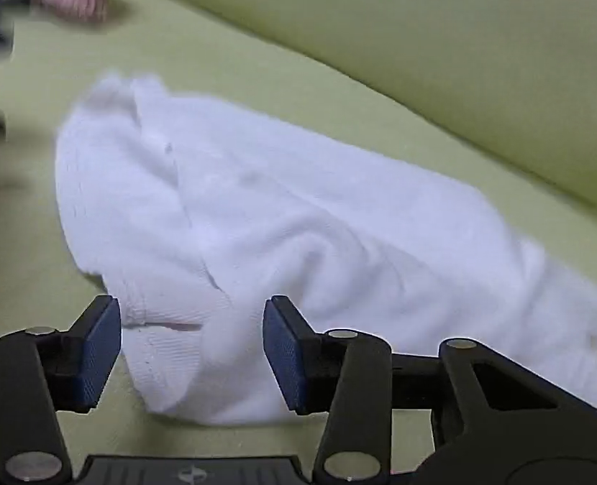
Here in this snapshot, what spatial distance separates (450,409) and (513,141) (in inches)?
18.54

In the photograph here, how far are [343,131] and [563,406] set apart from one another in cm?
38.8

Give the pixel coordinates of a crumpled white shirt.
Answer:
(315, 246)

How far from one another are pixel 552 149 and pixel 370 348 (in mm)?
466

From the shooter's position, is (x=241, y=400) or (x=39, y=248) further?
(x=39, y=248)

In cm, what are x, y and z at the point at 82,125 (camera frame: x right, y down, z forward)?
(-13.0, -7.1, 30.2)

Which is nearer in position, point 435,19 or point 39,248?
point 39,248

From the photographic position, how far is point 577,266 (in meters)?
0.421

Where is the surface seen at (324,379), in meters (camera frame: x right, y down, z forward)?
(0.006, 0.026, 0.102)

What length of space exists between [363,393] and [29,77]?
35.4 cm

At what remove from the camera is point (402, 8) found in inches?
18.61

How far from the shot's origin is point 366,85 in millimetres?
542

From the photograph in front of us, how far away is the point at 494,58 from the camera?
460mm

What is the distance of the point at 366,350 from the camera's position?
0.097 meters

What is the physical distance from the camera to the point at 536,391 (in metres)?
0.082

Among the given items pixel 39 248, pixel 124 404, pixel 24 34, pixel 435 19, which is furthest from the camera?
pixel 435 19

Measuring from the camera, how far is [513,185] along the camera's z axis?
0.498m

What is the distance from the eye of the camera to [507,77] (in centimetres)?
46.3
